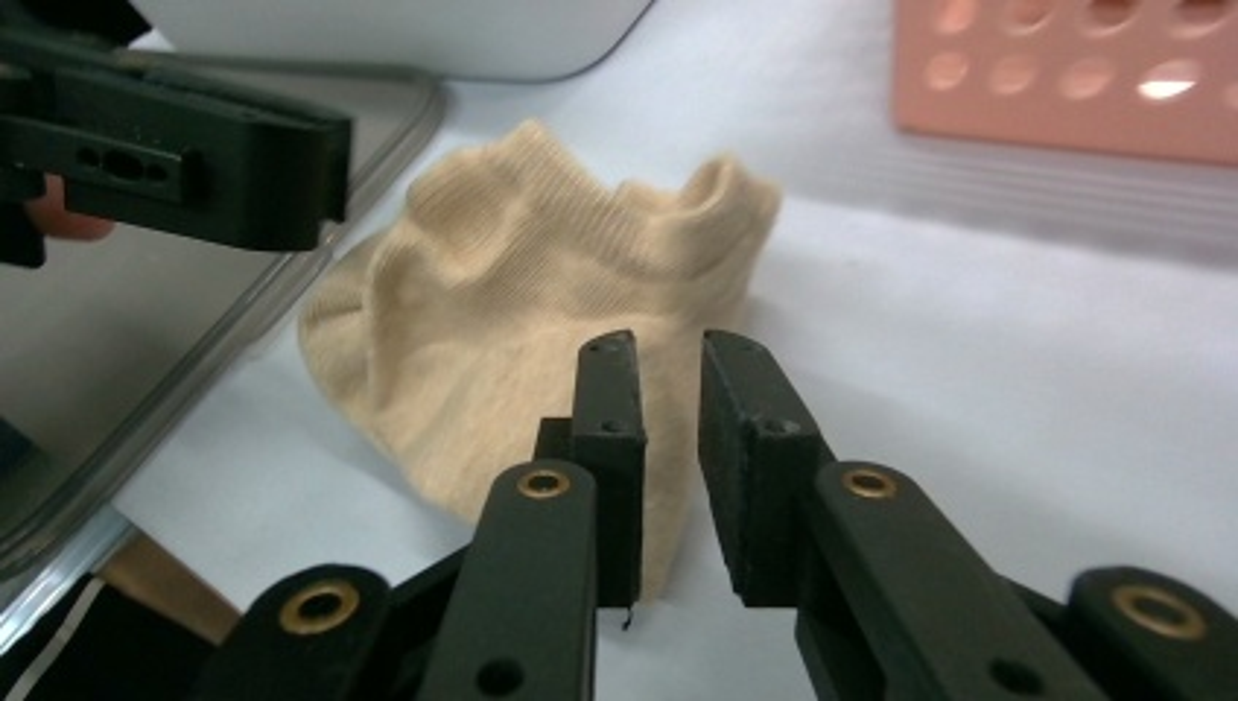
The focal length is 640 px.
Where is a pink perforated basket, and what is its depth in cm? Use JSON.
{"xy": [1075, 74], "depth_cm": 14.5}
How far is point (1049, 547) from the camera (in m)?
0.112
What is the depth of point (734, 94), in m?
0.215
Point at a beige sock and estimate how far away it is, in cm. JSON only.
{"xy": [527, 261], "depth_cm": 11.8}
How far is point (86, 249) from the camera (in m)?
0.260
